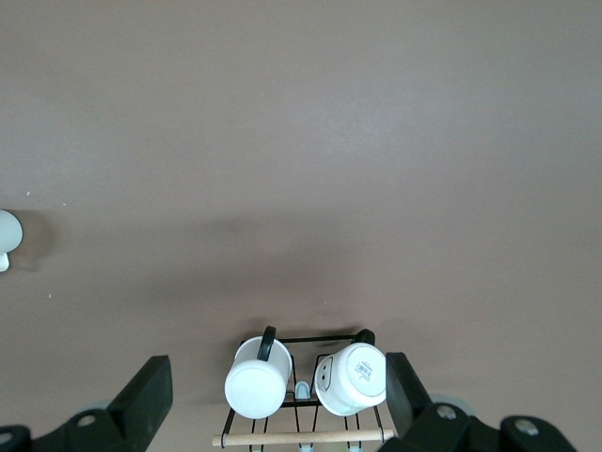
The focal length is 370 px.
Along the camera's viewing axis, the cup @ (x=5, y=235) is 58.3 cm out.
The picture puts the spot at pixel (x=47, y=229) at a depth of 62.0 cm.
In this image, the depth of the spot at pixel (x=446, y=52) is roughly 55.7 cm.
